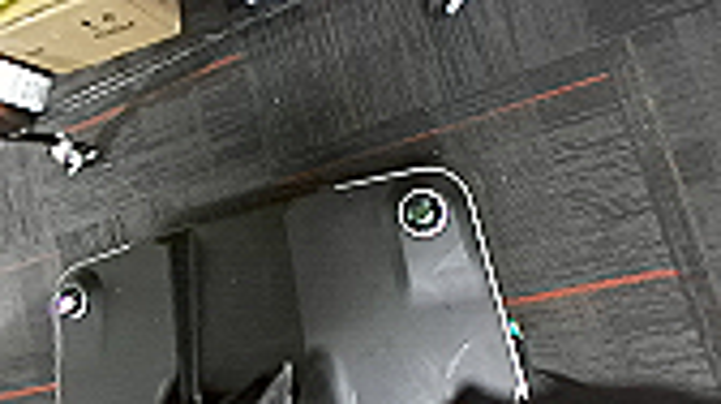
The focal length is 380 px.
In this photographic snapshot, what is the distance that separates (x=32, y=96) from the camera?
2.165ft

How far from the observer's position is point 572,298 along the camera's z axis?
640mm

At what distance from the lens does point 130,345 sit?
545mm

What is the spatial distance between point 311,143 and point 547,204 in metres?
0.46

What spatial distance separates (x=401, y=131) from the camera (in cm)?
71.9

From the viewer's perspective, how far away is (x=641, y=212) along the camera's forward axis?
609 millimetres

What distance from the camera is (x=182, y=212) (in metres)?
0.85

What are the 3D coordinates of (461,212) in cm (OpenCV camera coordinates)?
(12.4, 0.8, 41.9)

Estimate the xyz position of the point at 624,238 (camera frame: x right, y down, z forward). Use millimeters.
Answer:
(454, 55, 617)

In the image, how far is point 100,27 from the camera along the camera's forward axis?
0.56 meters

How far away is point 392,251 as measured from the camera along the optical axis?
441 mm

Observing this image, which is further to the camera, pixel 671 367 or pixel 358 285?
pixel 671 367

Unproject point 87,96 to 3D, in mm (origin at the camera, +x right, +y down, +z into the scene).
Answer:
(-480, -199, 682)

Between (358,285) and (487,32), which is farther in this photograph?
(487,32)

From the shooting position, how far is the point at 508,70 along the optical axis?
0.66 m

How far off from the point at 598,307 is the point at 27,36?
3.275 ft

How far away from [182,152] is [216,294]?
1.421 feet

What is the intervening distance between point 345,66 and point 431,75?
0.564 ft

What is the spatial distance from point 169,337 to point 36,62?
518mm

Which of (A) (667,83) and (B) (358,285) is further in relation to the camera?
(A) (667,83)

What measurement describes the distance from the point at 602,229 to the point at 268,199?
0.62 m
